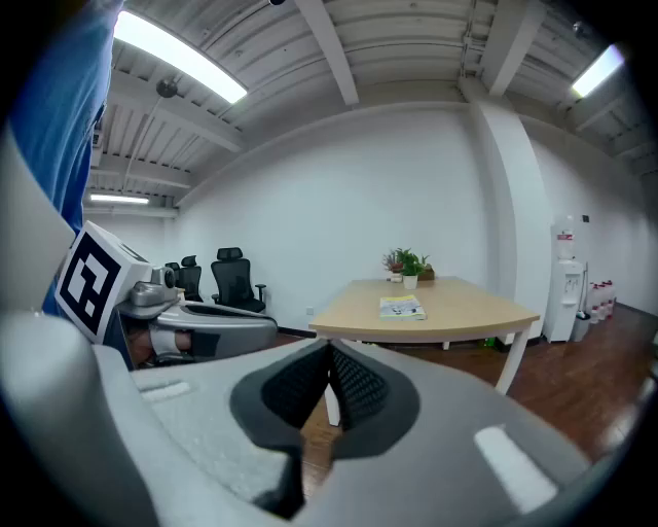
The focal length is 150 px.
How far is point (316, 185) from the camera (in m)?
1.67
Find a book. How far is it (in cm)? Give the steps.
Pixel: (400, 308)
Edge pixels: (379, 307), (422, 307)
Size in the image = 422 - 379 = 43 px
True size: about 19.2 cm
Distance = focal length * true size / size in the image = 150 * 19.2 / 43 = 67.0 cm
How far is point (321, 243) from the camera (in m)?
1.70
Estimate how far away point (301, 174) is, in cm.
171.5
